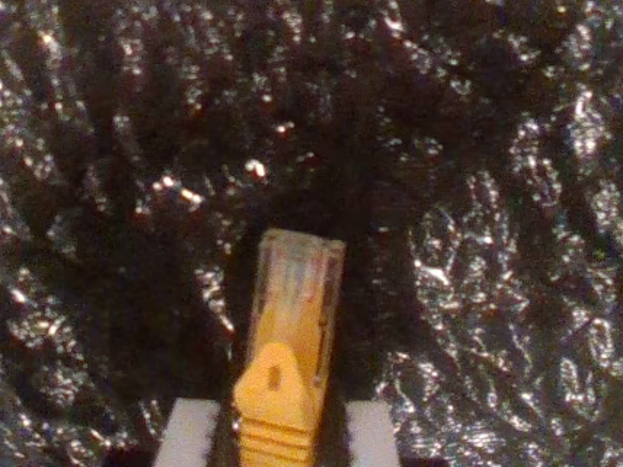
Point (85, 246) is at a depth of 5.0 inches.
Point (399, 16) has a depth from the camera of 4.6 inches.
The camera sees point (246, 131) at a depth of 4.8 inches.
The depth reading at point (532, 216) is 5.3 inches.
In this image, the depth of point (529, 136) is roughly 5.0 inches.
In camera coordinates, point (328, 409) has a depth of 5.4 inches.
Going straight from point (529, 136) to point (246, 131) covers 1.6 inches.
